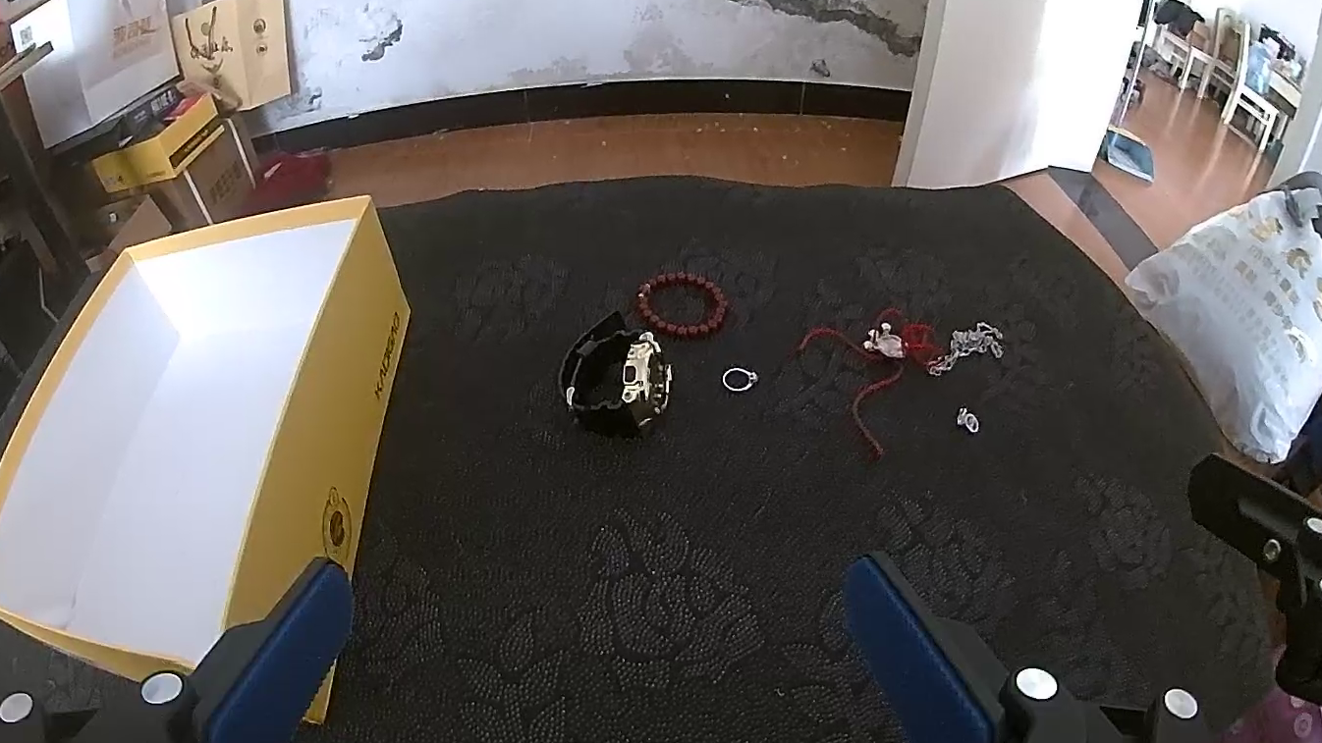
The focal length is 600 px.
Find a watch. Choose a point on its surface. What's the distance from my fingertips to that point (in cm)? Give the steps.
Where the fingertips would meet: at (589, 545), depth ≈ 13.1 cm
Watch: at (613, 374), depth ≈ 37.6 cm
Forward = object depth − fingertip depth = 37.6 − 13.1 = 24.5 cm
Right of the fingertips ≈ 1.5 cm
Down from the fingertips ≈ -4.3 cm
Straight-line distance = √(forward² + right² + down²) = √(24.5² + 1.5² + (-4.3)²) = 24.9 cm
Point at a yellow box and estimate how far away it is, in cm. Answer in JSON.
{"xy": [148, 161], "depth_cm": 103.8}
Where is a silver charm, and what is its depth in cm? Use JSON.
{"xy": [983, 339], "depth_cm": 39.6}
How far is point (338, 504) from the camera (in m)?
0.30
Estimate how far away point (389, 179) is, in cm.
147.5
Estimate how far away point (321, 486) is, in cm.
28.5
